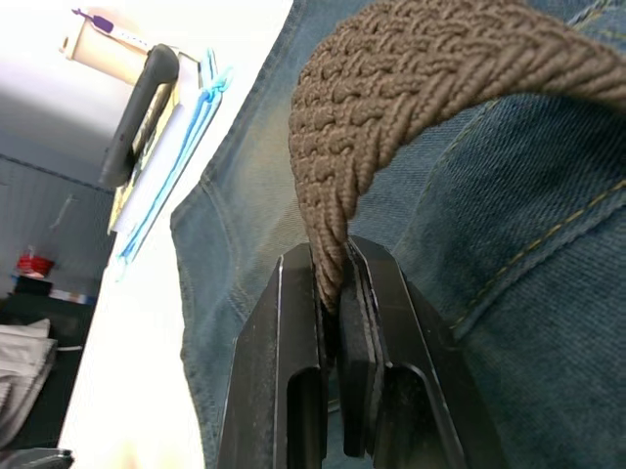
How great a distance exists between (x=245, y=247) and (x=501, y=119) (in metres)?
0.18

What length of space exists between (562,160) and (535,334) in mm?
43

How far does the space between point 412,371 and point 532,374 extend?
0.167ft

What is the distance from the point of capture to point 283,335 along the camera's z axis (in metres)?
0.06

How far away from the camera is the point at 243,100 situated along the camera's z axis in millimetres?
374

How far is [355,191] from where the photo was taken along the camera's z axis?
6.5 cm

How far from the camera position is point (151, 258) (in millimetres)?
481

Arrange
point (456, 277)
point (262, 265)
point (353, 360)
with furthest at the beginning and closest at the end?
point (262, 265), point (456, 277), point (353, 360)

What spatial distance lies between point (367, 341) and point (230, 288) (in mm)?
199

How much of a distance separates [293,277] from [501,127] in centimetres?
7.6

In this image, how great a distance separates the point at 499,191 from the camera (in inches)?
4.09

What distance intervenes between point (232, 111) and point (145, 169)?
19.1 centimetres

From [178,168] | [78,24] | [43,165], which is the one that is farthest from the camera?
[43,165]

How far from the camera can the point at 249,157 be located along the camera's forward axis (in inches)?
11.76

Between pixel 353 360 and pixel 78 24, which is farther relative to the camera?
pixel 78 24

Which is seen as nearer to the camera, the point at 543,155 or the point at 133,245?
the point at 543,155

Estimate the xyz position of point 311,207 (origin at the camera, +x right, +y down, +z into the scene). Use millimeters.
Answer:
(1, -4, 70)

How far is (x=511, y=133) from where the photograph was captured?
103 millimetres

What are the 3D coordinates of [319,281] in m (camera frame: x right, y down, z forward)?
(0.002, 0.010, 0.071)

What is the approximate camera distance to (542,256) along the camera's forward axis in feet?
0.30

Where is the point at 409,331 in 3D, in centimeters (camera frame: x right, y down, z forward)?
(1.7, 1.7, 6.1)

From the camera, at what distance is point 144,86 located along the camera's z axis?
0.50 meters

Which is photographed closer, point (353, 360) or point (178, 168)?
point (353, 360)
